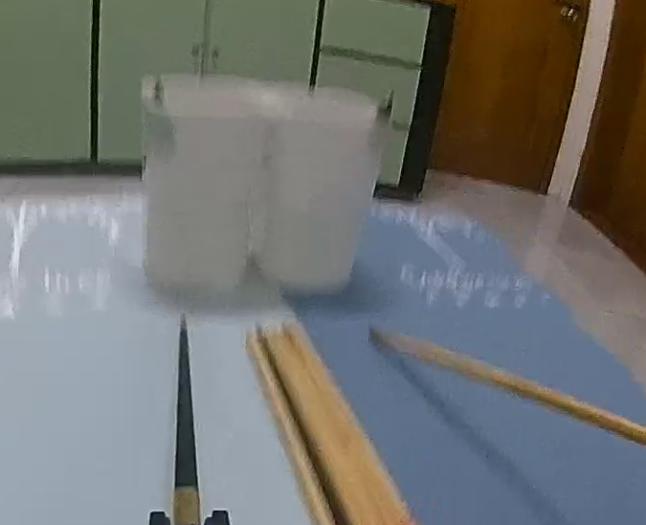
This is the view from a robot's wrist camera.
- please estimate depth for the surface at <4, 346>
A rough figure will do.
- It's about 0.28 meters away.
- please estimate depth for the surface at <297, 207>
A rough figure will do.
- It's about 0.37 meters away.
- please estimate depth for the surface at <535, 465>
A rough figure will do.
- It's about 0.29 meters away.
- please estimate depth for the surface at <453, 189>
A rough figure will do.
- It's about 2.58 meters away.
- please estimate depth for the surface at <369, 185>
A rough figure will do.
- It's about 0.38 meters away.
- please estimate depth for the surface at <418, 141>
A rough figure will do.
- It's about 2.14 meters away.
